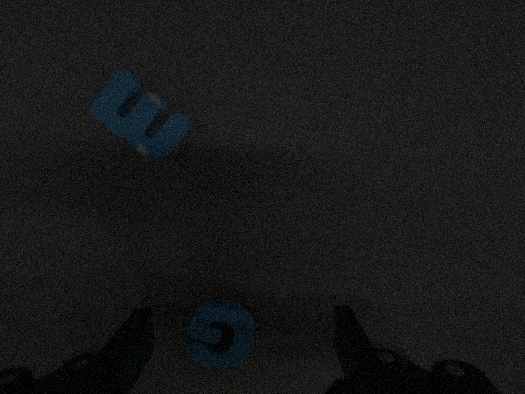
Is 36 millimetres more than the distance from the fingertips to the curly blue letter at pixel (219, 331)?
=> Yes.
